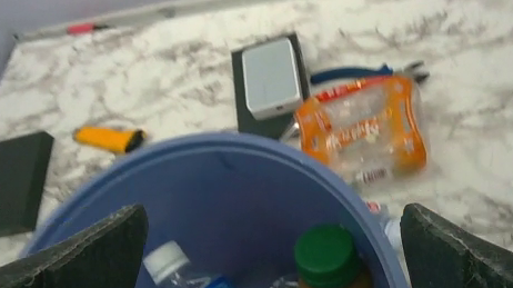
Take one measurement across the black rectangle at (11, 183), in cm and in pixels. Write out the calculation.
Actual size ≈ 16.0 cm
Edge pixels: (0, 236), (22, 136)
Size in pixels = √((22 − 0)² + (236 − 136)²) = 102 px
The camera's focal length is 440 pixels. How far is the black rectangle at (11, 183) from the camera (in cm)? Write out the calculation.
Depth = focal length × actual size ÷ size in pixels = 440 × 16.0 ÷ 102 = 69.0 cm
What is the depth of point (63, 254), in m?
0.102
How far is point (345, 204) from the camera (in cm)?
23.0
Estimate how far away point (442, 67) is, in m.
0.559
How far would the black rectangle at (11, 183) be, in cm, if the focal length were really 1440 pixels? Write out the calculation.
Depth = focal length × actual size ÷ size in pixels = 1440 × 16.0 ÷ 102 = 225.9 cm
